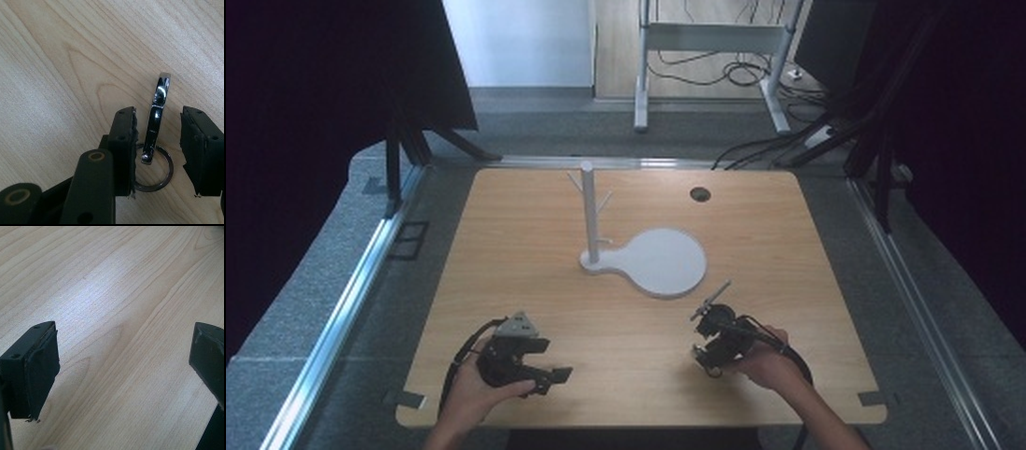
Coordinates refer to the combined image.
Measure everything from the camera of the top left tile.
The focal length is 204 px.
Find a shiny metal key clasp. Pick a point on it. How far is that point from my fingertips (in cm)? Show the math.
Where the fingertips would meet: pixel (157, 123), depth ~ 11.2 cm
Shiny metal key clasp: pixel (157, 109), depth ~ 9.6 cm
Ahead = object depth - fingertip depth = 9.6 - 11.2 = -1.6 cm
Right of the fingertips ~ -0.1 cm
Down from the fingertips ~ -0.8 cm
Total distance = sqrt(ahead**2 + right**2 + down**2) = sqrt((-1.6)**2 + (-0.1)**2 + (-0.8)**2) = 1.8 cm
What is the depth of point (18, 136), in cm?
12.3
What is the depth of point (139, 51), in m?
0.12
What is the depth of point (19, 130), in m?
0.12
